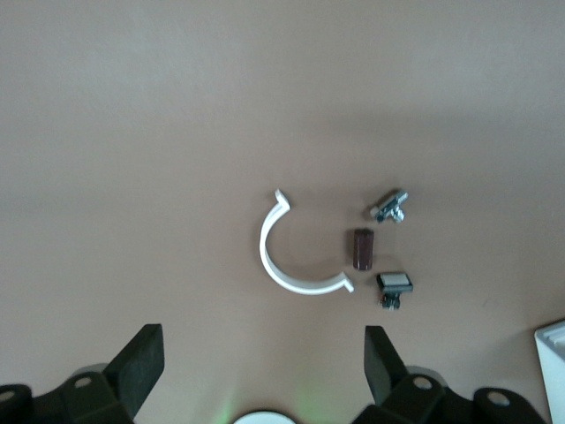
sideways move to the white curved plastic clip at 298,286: 3.1 cm to the right
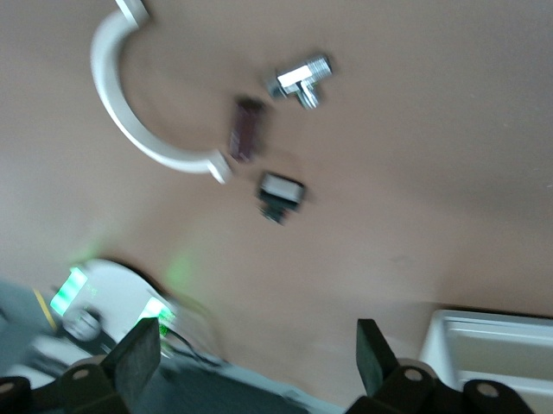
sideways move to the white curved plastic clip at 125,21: 12.6 cm to the left
